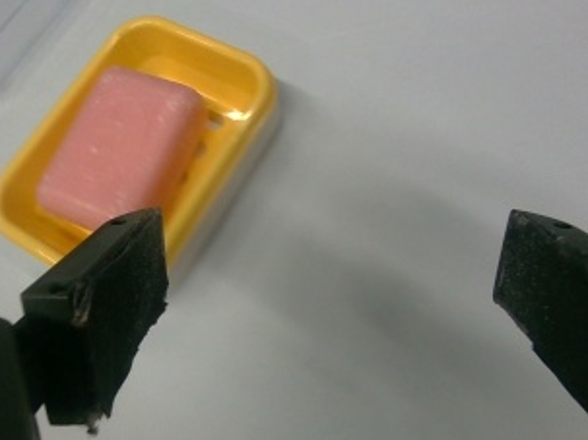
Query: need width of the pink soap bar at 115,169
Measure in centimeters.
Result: 5.5 cm.
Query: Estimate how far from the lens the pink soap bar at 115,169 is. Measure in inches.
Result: 7.2 in.
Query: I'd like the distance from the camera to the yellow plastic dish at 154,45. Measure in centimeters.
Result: 22.2 cm.
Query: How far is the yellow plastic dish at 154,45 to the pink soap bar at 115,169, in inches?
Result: 3.2 in.
